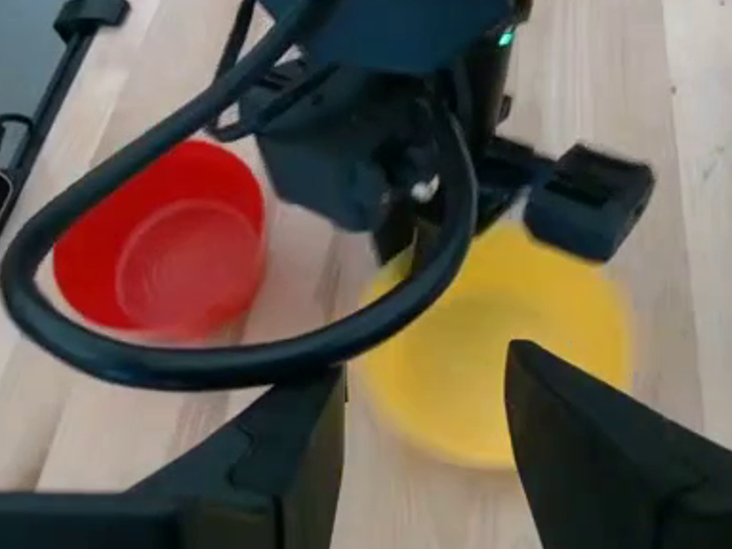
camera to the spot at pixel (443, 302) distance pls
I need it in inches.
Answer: 12.8 inches.
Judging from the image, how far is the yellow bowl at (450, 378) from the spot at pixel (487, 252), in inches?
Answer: 2.6 inches.
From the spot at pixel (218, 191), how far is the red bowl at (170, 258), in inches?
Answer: 1.9 inches.
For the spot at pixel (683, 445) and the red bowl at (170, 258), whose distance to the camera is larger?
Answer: The red bowl at (170, 258).
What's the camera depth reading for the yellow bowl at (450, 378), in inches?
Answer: 12.2 inches.
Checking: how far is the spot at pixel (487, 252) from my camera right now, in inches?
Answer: 12.6 inches.
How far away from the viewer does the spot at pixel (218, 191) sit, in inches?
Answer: 14.7 inches.
